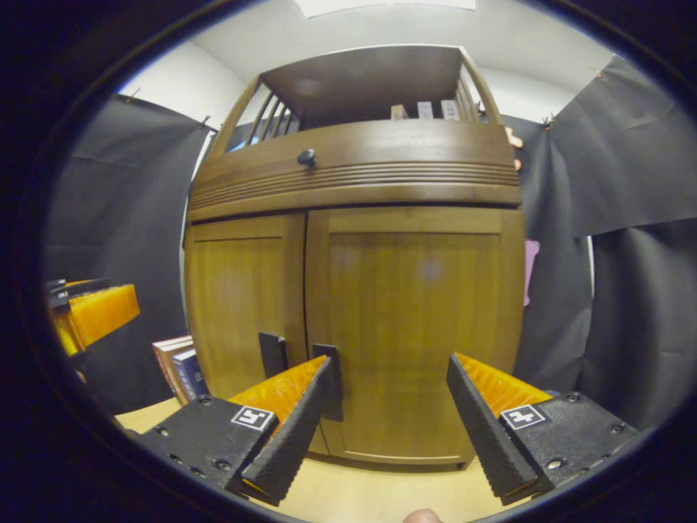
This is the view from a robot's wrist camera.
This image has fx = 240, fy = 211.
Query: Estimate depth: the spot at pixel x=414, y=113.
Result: 0.552 metres.
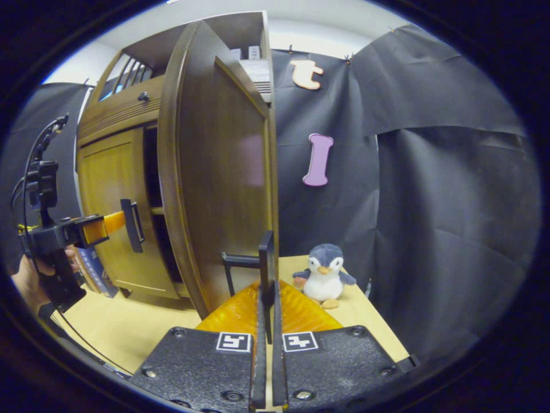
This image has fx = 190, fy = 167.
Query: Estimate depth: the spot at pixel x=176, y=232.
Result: 0.115 metres.
